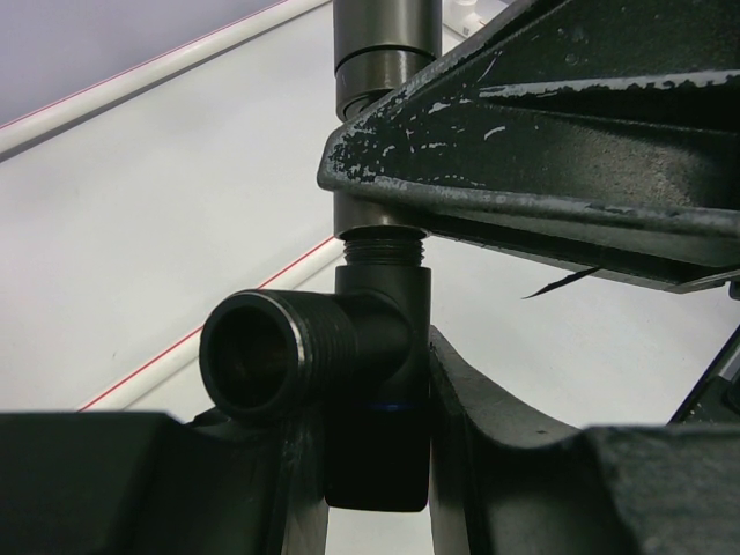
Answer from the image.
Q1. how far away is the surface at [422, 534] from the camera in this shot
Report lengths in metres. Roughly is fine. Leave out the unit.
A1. 0.34

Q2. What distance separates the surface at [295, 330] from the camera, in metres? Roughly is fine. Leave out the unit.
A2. 0.07

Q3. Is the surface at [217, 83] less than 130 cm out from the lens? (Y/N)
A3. Y

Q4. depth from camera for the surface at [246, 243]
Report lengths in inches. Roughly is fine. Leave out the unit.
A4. 19

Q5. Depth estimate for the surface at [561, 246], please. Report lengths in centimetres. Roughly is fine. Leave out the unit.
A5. 11

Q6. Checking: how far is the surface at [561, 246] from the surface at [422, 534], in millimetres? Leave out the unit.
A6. 314

